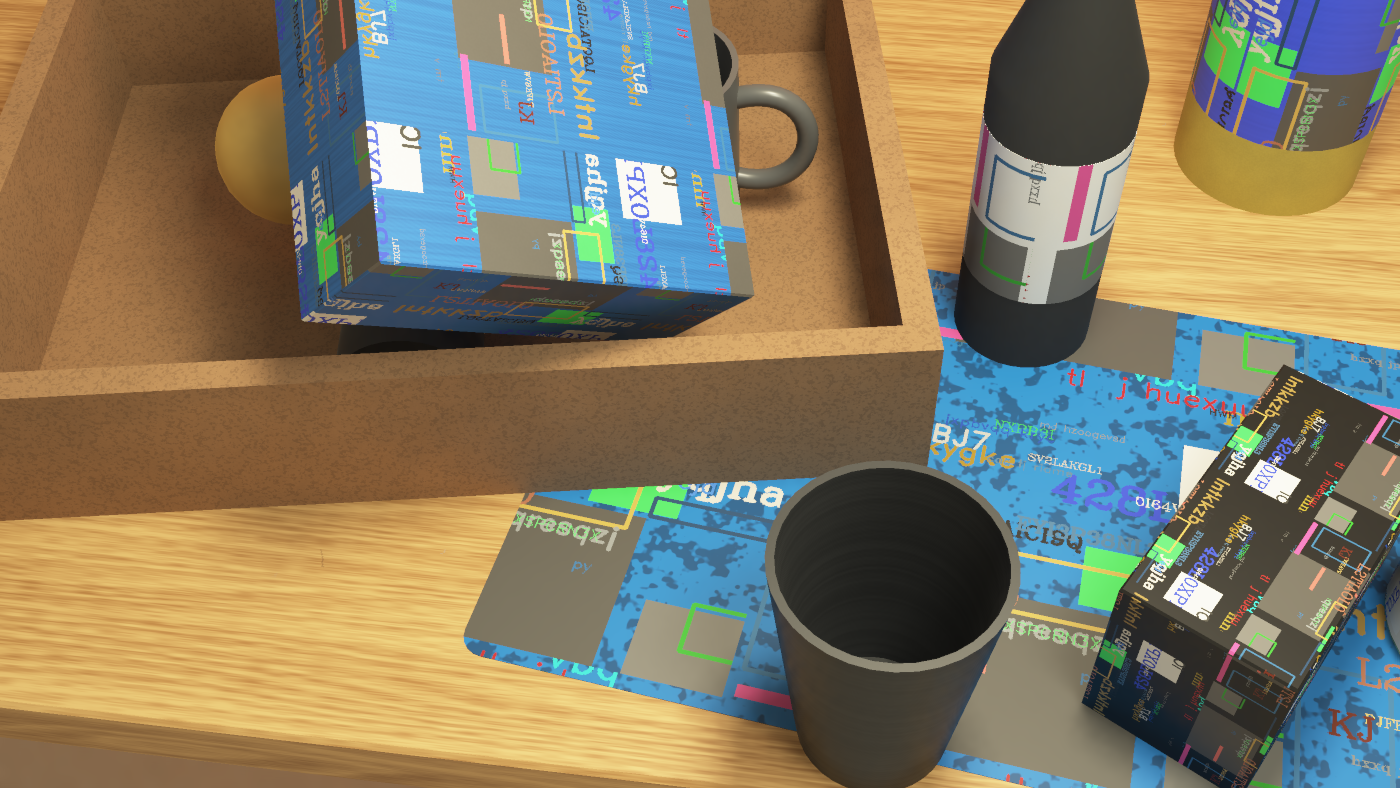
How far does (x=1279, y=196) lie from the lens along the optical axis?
0.708 metres

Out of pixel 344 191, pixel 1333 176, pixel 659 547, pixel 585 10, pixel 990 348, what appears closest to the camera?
pixel 344 191

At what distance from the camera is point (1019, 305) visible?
63.0 centimetres

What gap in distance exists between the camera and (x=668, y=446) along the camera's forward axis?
1.970 feet

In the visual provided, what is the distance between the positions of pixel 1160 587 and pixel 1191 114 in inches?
12.38

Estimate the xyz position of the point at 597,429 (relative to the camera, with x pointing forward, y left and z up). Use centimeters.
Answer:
(59.0, 4.1, -1.4)

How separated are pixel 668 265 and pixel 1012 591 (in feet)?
0.582

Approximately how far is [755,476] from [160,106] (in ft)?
1.309

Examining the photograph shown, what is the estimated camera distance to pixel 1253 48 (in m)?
0.662

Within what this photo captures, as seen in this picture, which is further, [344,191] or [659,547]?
[659,547]

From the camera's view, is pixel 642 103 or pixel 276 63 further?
pixel 276 63

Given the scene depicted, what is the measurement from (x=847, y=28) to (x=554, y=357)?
9.46 inches

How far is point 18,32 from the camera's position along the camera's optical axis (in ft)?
2.766

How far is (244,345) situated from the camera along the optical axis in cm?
67.5

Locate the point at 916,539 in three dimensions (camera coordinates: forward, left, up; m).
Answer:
(0.512, -0.074, -0.050)

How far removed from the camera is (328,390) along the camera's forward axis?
566 millimetres

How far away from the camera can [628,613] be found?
580 mm
